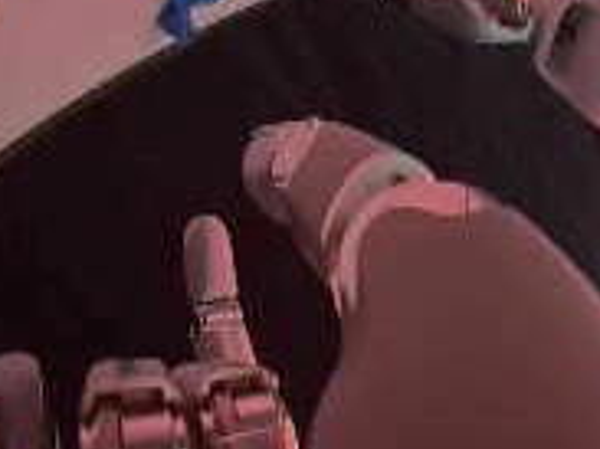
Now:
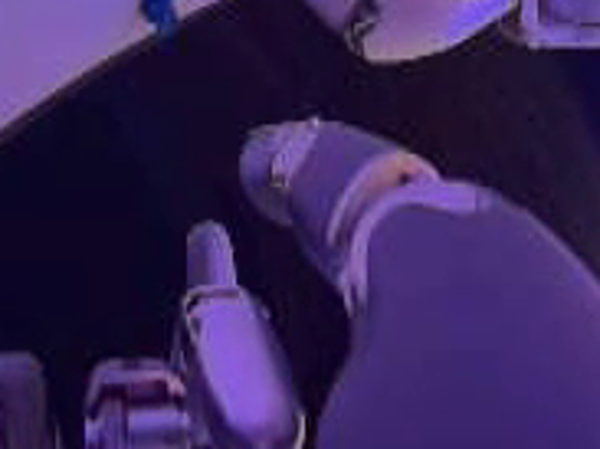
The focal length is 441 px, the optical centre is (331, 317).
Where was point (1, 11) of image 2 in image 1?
[30, 18]
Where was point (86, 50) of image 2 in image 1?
[108, 58]
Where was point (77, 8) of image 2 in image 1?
[101, 17]
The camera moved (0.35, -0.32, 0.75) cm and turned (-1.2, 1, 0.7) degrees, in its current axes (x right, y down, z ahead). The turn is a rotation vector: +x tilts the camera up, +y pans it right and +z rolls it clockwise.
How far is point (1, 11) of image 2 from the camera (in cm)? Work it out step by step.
Match in image 1: (30, 18)
Lens distortion: too large to triangulate
Depth by eye ≈ 14.5 cm
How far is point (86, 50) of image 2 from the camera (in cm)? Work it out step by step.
Match in image 1: (108, 58)
Lens distortion: too large to triangulate
Depth by eye ≈ 23.4 cm
